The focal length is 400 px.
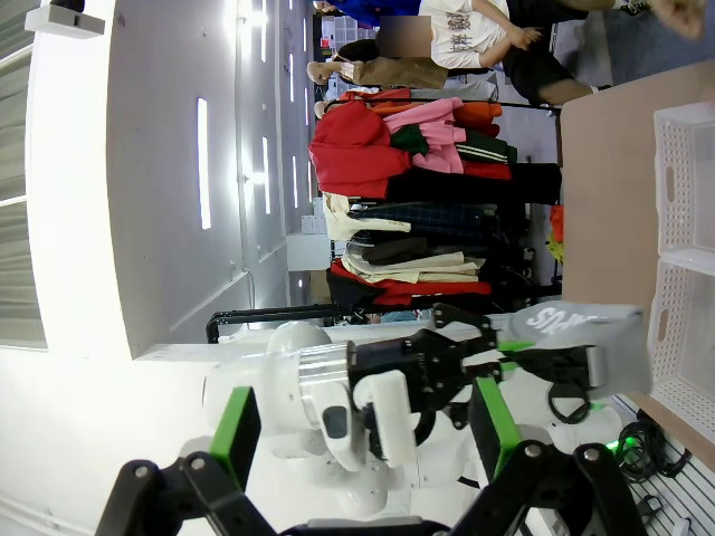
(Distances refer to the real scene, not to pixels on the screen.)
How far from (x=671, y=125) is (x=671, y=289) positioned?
24.4 centimetres

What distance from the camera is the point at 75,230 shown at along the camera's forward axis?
5.595 feet

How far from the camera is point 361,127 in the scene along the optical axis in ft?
5.444

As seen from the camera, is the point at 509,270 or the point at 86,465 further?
the point at 509,270

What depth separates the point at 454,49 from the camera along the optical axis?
1.775 metres

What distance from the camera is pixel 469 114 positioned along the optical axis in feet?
5.727

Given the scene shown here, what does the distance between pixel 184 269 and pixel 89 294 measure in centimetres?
83.7

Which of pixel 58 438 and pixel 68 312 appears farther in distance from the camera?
pixel 58 438

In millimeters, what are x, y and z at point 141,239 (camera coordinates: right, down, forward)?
(-1216, -192, 2031)

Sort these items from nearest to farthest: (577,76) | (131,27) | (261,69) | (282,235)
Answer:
(131,27) < (577,76) < (261,69) < (282,235)

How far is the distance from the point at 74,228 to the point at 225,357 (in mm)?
1041

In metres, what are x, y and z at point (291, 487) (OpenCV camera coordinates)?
(-0.349, 1.084, 1.846)

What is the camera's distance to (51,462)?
2046 millimetres

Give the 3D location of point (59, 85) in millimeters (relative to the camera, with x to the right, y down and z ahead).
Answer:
(-1559, -981, 1521)

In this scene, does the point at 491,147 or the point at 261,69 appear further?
the point at 261,69

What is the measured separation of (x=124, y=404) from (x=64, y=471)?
3.377 feet

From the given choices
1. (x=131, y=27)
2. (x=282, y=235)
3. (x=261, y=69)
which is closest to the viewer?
(x=131, y=27)

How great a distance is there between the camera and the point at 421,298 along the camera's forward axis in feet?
6.890

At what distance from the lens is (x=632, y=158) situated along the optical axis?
1.968 ft

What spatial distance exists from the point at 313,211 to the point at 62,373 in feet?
15.496

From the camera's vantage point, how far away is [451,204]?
184.5 centimetres

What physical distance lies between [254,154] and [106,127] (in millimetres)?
2536

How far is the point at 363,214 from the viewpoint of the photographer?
183.5 cm
